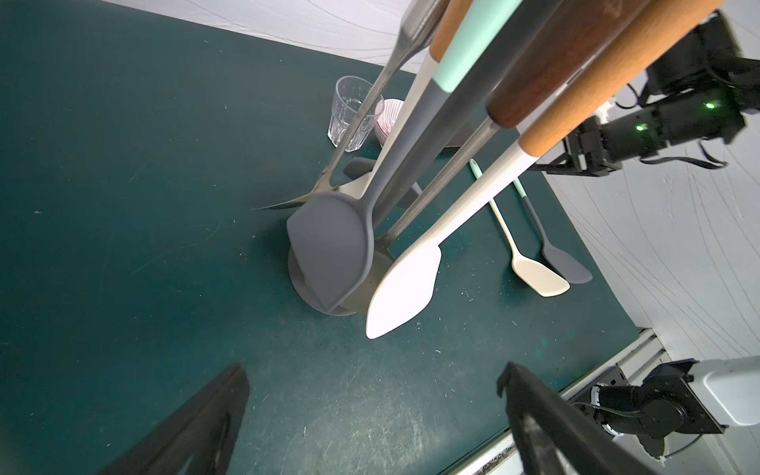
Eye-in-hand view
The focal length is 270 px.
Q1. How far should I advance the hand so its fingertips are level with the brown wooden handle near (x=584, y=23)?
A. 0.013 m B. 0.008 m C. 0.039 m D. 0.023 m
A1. C

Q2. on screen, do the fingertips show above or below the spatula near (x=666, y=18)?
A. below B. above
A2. A

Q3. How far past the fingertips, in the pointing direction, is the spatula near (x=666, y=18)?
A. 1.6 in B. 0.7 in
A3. A

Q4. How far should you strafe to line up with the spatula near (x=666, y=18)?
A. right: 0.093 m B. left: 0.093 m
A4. A

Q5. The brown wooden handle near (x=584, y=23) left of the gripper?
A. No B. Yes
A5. A

